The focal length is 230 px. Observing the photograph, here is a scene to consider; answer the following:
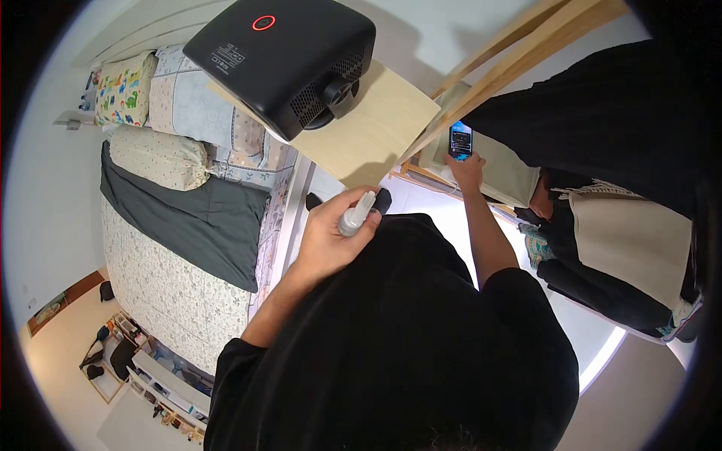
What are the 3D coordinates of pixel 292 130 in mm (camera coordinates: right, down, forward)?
(-75, -122, 239)

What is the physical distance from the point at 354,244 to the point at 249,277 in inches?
30.90

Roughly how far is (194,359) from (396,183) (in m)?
1.787

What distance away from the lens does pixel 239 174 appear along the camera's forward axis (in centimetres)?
79.5

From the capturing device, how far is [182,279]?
0.950 meters

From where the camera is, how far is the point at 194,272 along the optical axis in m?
0.924

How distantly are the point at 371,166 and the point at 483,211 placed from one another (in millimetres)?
279

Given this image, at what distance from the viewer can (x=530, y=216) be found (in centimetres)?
71.8

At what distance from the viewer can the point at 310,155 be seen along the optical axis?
0.339m

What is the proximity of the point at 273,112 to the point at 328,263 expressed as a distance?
193mm

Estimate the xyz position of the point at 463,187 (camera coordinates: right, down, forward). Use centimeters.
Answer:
(25.6, -11.8, 50.7)

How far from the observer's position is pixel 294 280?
31.0 cm

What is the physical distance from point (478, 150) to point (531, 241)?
1.597ft

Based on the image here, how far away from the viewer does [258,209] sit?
2.634ft

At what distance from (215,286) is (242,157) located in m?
0.620

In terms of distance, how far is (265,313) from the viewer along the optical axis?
0.335 metres

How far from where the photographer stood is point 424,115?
31.3 centimetres

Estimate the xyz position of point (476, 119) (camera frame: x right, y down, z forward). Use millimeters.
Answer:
(225, -221, 355)
